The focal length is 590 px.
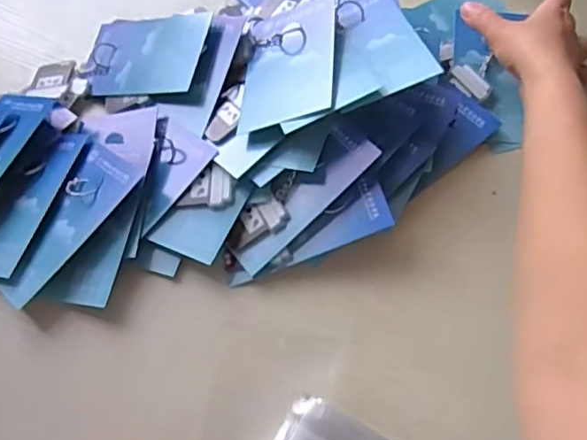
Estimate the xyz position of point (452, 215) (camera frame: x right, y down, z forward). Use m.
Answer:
(0.125, -0.003, 0.462)

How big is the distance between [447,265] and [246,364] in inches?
6.45

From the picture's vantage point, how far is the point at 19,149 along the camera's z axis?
0.493 meters

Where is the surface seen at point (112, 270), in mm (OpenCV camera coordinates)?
(-134, 37, 439)

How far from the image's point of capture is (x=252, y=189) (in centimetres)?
45.7

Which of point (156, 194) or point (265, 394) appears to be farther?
point (156, 194)

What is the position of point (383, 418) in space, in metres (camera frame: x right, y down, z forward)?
(0.061, 0.135, 0.400)

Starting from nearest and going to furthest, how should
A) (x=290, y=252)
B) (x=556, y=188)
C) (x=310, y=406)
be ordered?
(x=556, y=188), (x=310, y=406), (x=290, y=252)

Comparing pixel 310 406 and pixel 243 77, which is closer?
pixel 310 406

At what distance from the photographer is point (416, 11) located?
22.36 inches

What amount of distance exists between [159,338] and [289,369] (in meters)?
0.099

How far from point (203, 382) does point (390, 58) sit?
0.280 m

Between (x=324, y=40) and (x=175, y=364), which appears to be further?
(x=324, y=40)

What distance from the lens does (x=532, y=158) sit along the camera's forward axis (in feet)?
1.284

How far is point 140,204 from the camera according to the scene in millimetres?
460

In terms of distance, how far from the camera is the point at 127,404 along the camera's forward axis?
0.421m

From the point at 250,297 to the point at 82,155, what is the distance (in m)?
0.187

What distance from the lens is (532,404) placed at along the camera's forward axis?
0.298m

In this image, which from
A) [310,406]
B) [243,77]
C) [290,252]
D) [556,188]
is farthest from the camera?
[243,77]

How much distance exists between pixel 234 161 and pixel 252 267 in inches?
3.38

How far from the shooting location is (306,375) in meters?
0.421

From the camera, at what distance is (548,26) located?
45.3cm

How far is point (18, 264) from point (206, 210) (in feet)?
0.483
